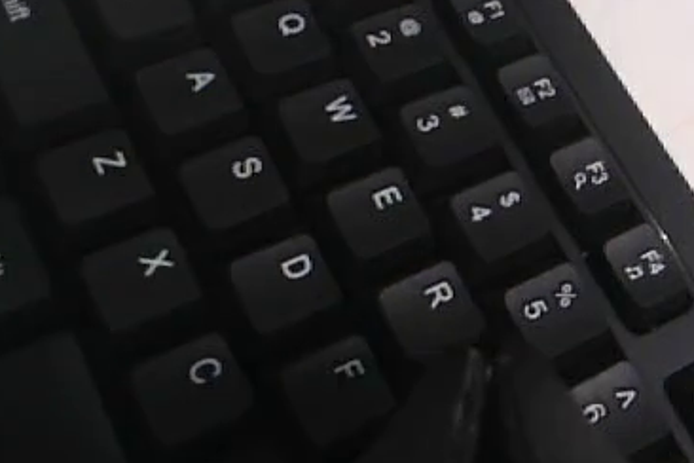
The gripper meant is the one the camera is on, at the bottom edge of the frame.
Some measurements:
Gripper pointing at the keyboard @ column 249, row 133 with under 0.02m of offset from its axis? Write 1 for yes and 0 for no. 0
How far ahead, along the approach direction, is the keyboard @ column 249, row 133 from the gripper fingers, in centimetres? 5.4
